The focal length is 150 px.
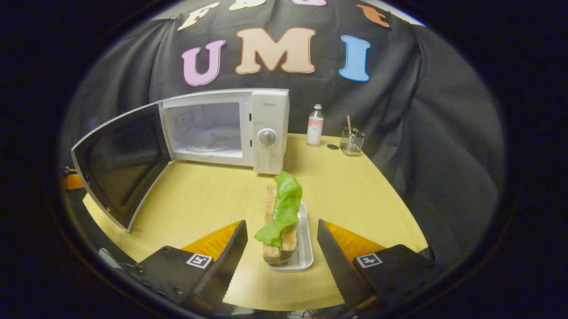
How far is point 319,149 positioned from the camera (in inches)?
23.10

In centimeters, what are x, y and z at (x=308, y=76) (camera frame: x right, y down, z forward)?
(10.9, -42.0, 55.3)

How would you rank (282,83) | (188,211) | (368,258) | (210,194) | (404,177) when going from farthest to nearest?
(404,177) > (282,83) > (210,194) > (188,211) > (368,258)

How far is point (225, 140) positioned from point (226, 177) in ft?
0.547

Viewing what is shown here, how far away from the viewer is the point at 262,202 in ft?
1.090

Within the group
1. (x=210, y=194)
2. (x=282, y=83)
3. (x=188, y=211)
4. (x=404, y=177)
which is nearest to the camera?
(x=188, y=211)

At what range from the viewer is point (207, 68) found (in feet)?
1.740

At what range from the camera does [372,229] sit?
0.254 metres

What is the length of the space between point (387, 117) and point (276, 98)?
0.679 metres

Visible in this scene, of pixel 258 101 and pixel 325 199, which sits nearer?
pixel 258 101

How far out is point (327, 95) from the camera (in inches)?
23.62

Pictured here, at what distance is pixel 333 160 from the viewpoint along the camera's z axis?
0.512 metres

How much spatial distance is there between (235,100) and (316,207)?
348mm

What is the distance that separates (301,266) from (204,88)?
86.3 centimetres

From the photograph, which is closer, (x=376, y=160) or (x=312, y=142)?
(x=312, y=142)

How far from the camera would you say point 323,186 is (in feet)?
1.281

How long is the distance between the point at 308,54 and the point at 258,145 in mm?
534

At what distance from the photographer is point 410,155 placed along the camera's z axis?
0.616 metres

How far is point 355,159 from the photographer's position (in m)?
0.530

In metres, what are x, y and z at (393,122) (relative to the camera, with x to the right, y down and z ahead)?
(0.609, -0.240, 0.634)

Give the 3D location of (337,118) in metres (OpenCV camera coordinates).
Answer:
(0.263, -0.230, 0.660)

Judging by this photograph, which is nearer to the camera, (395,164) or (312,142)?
(312,142)

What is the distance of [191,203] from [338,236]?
33.5 centimetres
